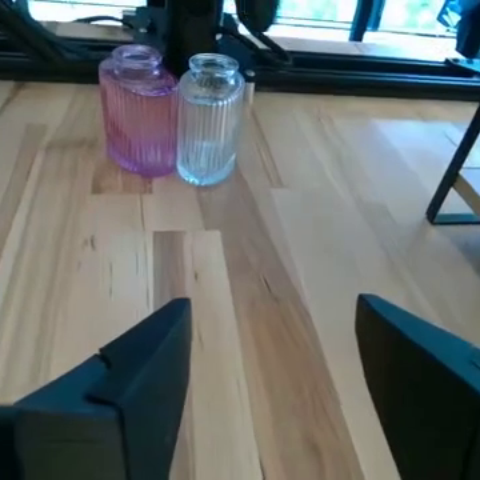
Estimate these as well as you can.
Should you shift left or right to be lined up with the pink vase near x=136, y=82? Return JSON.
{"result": "left"}

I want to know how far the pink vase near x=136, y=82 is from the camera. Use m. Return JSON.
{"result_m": 0.293}

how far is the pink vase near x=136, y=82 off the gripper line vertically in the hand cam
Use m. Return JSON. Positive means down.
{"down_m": -0.054}

